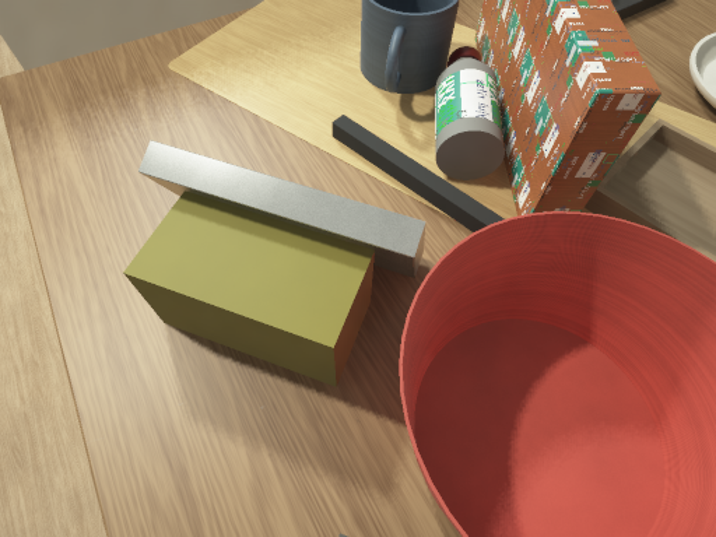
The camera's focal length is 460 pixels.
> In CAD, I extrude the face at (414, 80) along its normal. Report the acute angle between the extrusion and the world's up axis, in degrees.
90 degrees.
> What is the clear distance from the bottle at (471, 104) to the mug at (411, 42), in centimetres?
0.5 cm.
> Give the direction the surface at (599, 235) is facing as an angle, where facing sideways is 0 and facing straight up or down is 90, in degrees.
9 degrees.
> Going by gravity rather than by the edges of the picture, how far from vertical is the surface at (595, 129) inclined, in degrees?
0 degrees.
